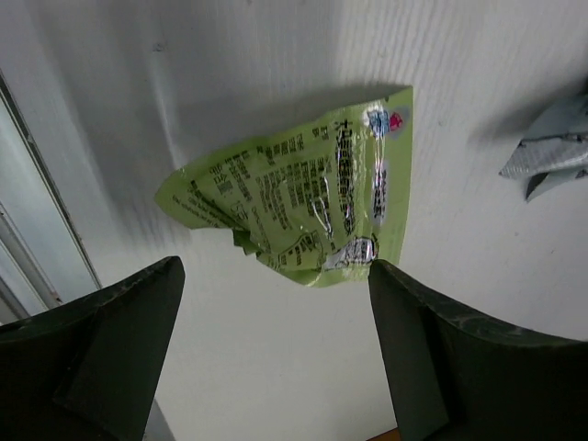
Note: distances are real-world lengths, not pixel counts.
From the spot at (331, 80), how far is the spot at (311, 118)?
0.6 inches
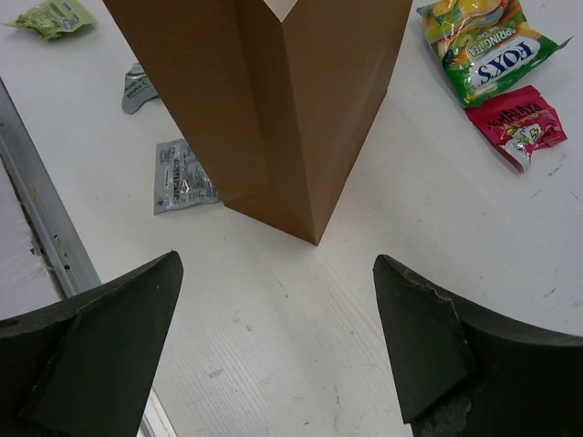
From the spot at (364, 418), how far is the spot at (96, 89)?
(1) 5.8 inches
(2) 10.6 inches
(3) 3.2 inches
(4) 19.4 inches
(4) 19.4 inches
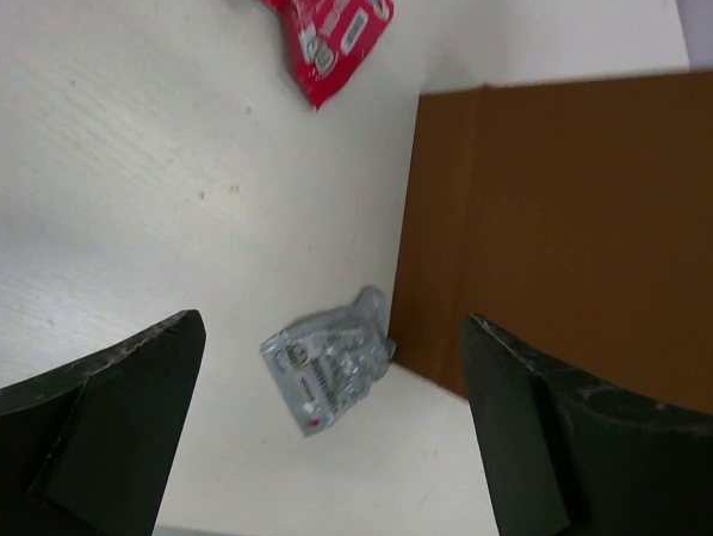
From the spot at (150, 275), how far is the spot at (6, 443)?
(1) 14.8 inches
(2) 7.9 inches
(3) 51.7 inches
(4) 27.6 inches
(2) 7.9 inches
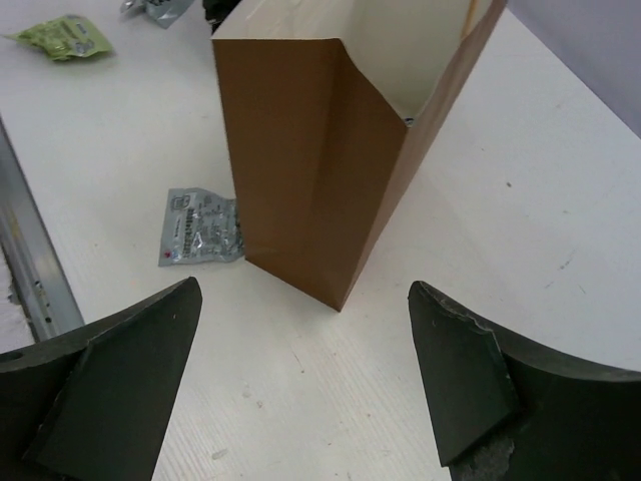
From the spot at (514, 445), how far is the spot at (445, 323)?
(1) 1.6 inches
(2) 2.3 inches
(1) 1.6 inches
